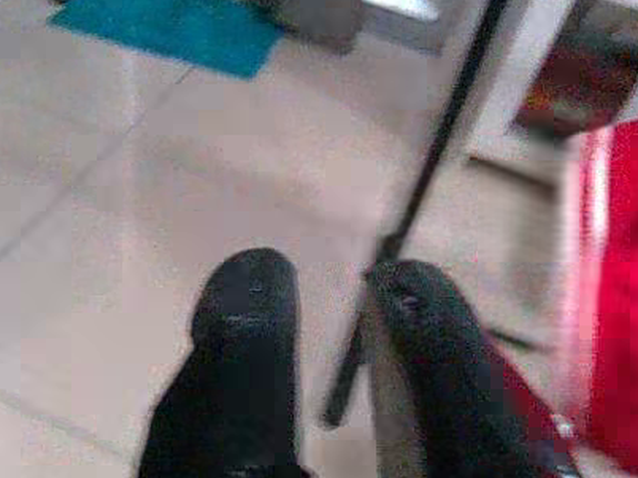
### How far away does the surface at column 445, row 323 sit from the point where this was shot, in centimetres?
Close to 7.6 centimetres.

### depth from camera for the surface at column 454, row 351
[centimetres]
Roughly 7.2 centimetres.

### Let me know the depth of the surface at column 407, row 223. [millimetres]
It's 860 millimetres away.

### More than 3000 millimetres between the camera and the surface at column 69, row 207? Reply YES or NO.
NO.

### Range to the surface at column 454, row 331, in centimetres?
I'd say 7.5 centimetres.

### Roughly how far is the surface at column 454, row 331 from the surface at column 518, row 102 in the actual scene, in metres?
Best guess: 1.202 metres.

